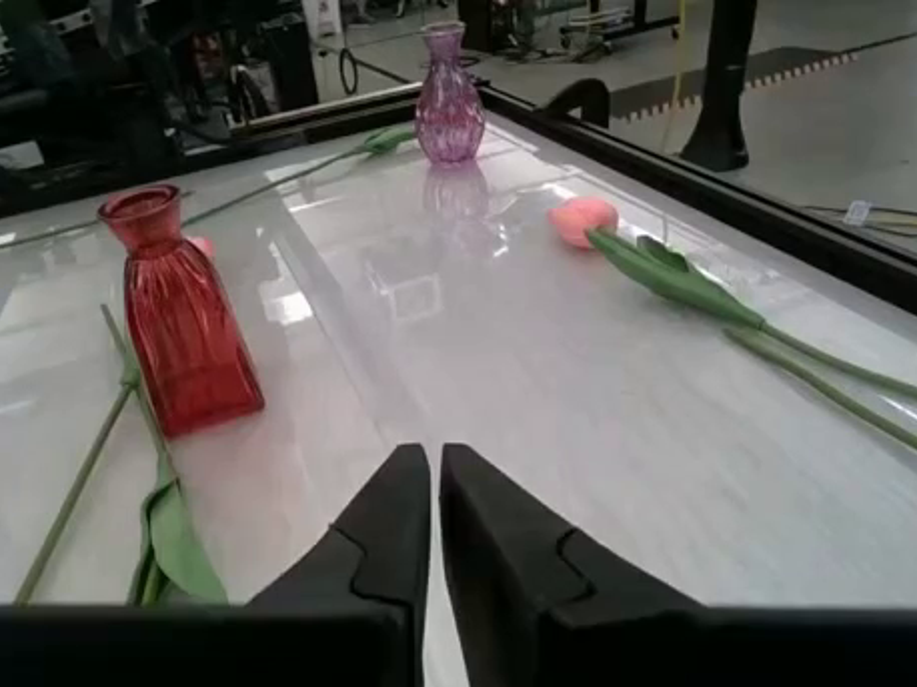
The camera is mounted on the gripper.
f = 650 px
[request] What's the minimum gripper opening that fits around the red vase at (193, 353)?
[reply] Around 0.044 metres
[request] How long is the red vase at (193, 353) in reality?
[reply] Around 0.115 metres
